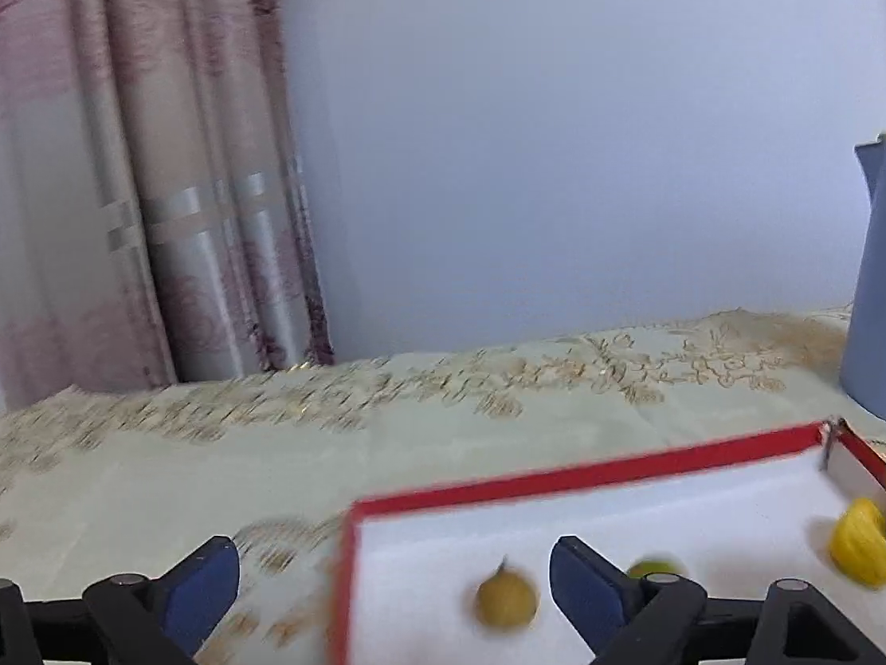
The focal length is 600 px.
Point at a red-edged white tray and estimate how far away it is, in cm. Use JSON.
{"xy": [585, 471], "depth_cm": 32.5}
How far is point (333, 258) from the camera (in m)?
1.258
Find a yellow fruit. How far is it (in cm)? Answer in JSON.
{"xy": [864, 555], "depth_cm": 23.4}
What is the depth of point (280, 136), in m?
1.093
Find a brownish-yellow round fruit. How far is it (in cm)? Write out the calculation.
Location: (507, 599)
Opposite edges: (482, 626), (530, 578)
Size in the image = √((530 − 482)² + (626 − 578)²) = 68 px
Physical size ≈ 3.1 cm
Distance from the camera = focal length × physical size ÷ size in the image = 600 × 3.1 ÷ 68 = 27.4 cm
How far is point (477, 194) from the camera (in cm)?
108.1
